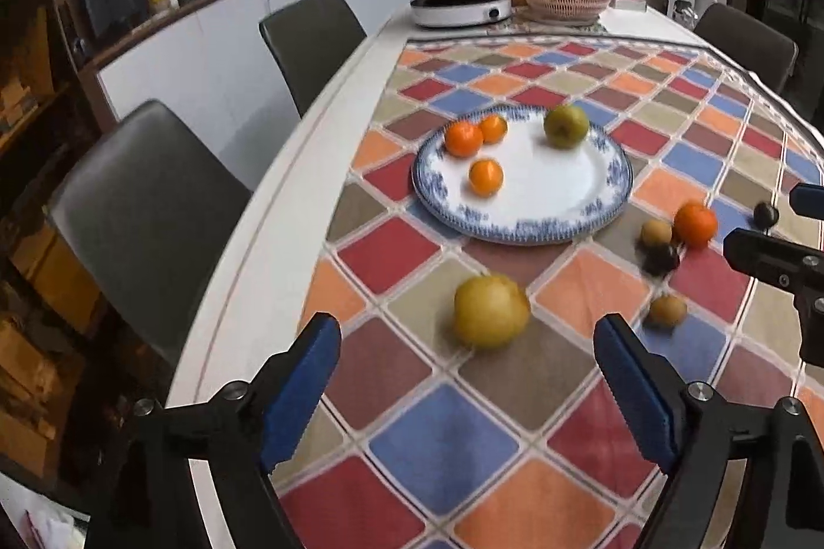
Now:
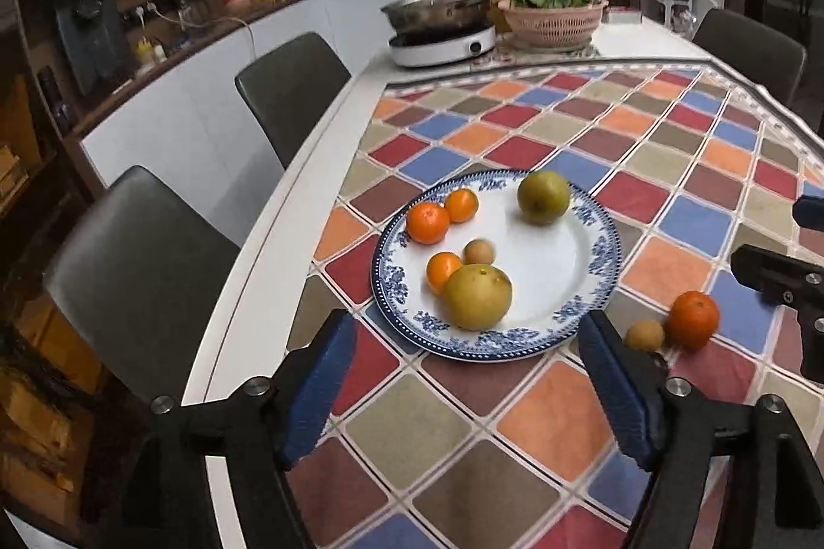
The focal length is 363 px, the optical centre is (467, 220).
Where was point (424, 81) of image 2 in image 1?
[444, 39]
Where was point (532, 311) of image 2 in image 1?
[560, 208]
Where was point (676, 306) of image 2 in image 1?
[680, 212]
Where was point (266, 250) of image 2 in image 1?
[298, 165]
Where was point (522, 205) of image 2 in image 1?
[548, 131]
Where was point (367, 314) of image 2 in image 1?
[407, 209]
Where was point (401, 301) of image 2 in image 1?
[442, 197]
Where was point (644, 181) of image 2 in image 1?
[648, 128]
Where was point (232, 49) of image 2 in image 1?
[245, 4]
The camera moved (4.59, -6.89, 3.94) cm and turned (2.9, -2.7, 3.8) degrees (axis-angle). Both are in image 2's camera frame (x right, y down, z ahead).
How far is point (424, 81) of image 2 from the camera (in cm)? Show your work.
Same point in image 1: (444, 39)
Lens distortion: too large to triangulate
Depth by eye ~ 68.4 cm
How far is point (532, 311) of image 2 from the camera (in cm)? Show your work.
Same point in image 1: (560, 208)
Lens distortion: small
Corrected for the turn = (560, 208) rotated by (-2.9, 2.7, -3.8) degrees = (578, 220)
Parallax in y = 220 - 311 = -91 px
Pixels from centre = 220 - 220 = 0 px
Depth = (focal length * move down - pixels from centre * move ahead) / parallax = (363 * (-6.89) - 0 * 3.94) / (-91) = (-2501.07 - 0) / (-91) = -2501.07 / (-91) = 27.5 cm
